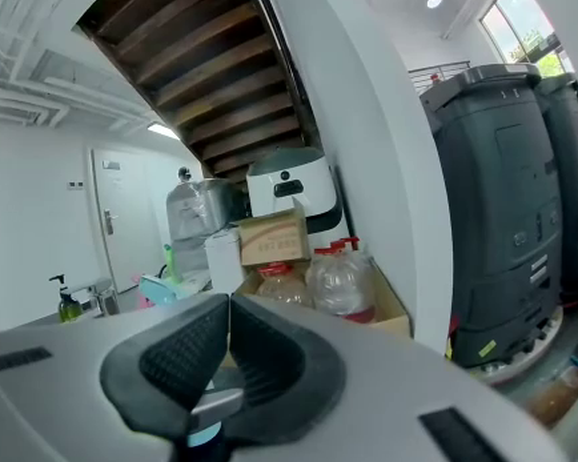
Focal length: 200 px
Which of the two, pixel (x=76, y=111) or pixel (x=285, y=180), is further from the camera?
pixel (x=76, y=111)
Is pixel (x=139, y=272) less than 1.2 meters from the camera? Write 1 for yes and 0 for no.
0
In terms of depth, which comes first from the camera: pixel (x=344, y=85) or pixel (x=93, y=199)?
pixel (x=344, y=85)
For the log: distance between pixel (x=93, y=199) and pixel (x=344, y=85), in meters? A rough figure will do. Number only.
2.8
Pixel (x=76, y=111) to pixel (x=285, y=180), how far, in meters? A rough figure will do. Number only.
2.9
